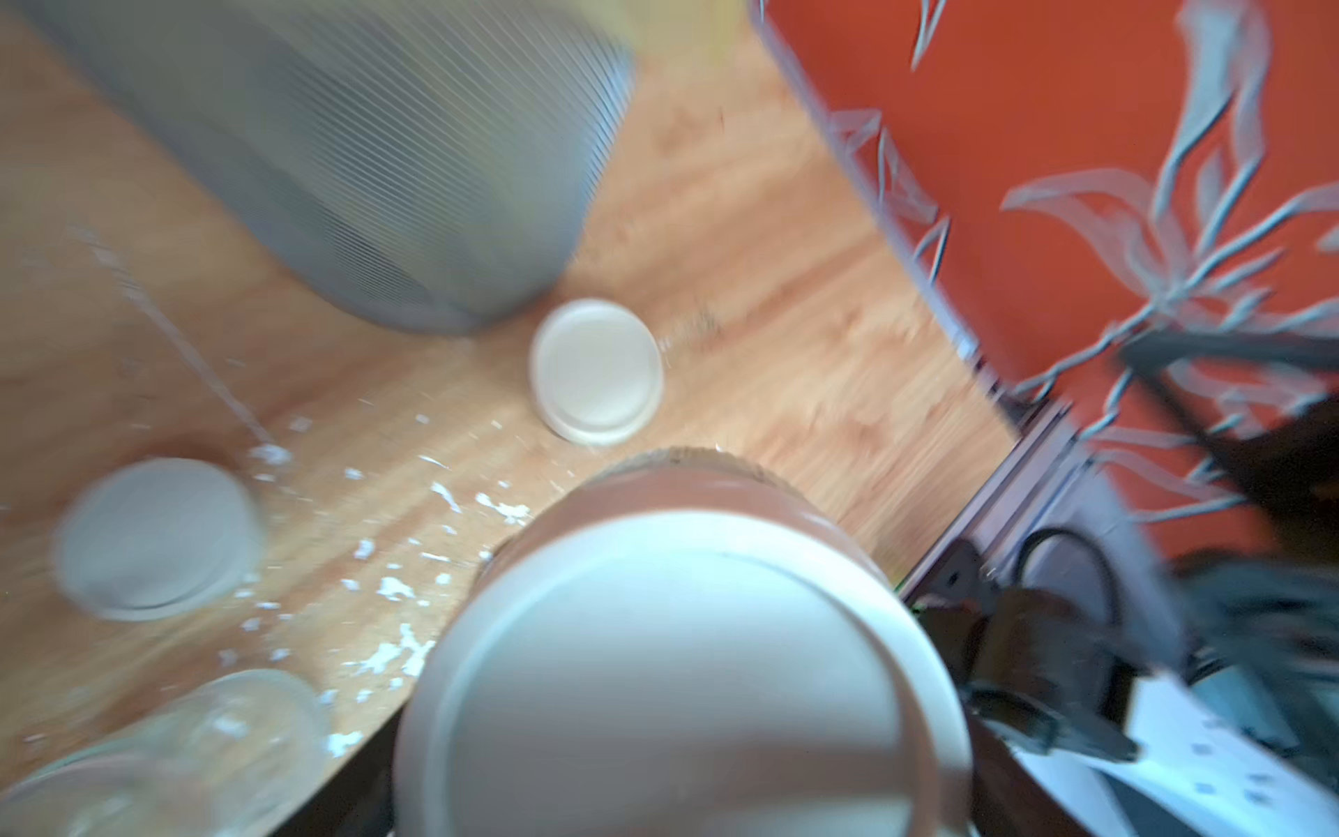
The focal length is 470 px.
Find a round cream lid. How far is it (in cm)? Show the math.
Location: (597, 376)
Endpoints: (596, 299), (596, 444)
Span in the image = 444 - 299 = 145 px
Actual span ~ 8.4 cm
Distance from the camera = focal length * actual span / span in the image = 470 * 8.4 / 145 = 27.2 cm
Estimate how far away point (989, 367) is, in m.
0.564
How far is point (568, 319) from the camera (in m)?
0.284
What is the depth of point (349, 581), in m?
0.289
